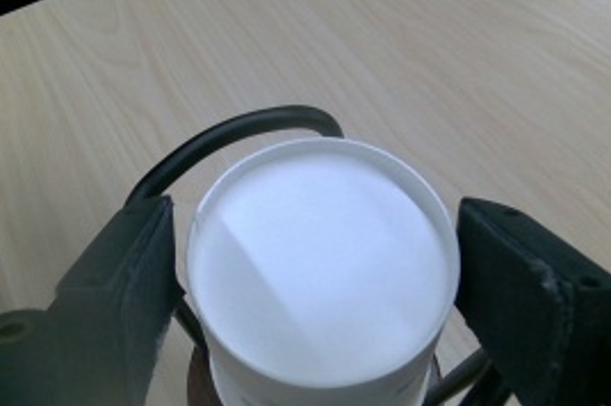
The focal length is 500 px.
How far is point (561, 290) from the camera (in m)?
0.07
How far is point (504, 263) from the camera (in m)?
0.08
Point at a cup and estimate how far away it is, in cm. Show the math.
Pixel: (322, 249)
Edges: (205, 334), (456, 267)
Size in pixels = √((456 − 205)² + (334 − 267)²) = 260 px
Actual size ≈ 4.3 cm
Distance from the camera = focal length × actual size ÷ size in pixels = 500 × 4.3 ÷ 260 = 8.3 cm
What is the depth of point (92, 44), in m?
0.35
